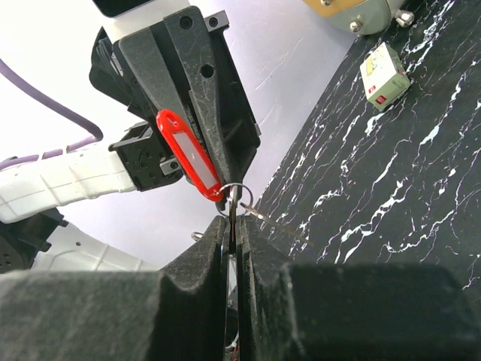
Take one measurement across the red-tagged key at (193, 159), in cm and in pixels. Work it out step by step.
True size ≈ 4.8 cm
Edges: (162, 110), (220, 200)
Apparent size = √((220 − 162)² + (200 − 110)²) = 107 px
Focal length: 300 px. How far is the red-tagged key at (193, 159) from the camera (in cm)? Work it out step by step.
Distance = focal length × true size ÷ apparent size = 300 × 4.8 ÷ 107 = 13.5 cm
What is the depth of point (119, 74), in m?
0.254
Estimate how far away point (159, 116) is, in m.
0.129
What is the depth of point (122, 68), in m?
0.190
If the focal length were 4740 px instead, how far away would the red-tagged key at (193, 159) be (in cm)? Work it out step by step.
Distance = focal length × true size ÷ apparent size = 4740 × 4.8 ÷ 107 = 212.6 cm
